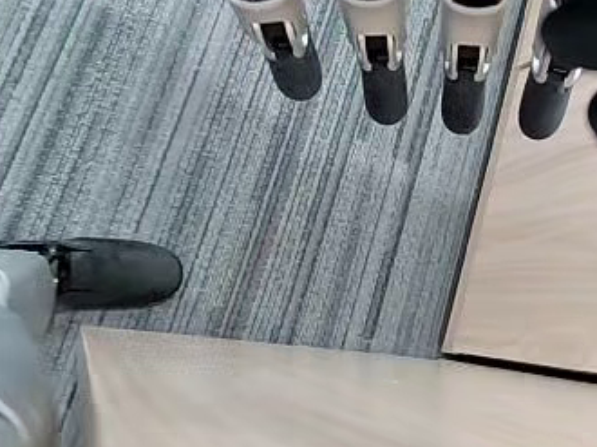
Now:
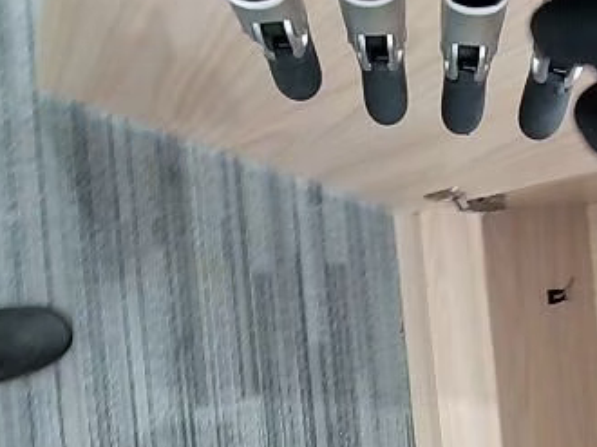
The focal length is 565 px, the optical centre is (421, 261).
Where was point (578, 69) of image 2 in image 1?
on the gripper
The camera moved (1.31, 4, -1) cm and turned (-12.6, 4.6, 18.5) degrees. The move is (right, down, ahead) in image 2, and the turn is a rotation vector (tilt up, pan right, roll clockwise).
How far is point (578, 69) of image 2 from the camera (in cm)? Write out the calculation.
In image 1: it moves with the camera, so can't triangulate
Estimated depth ~ 13.1 cm
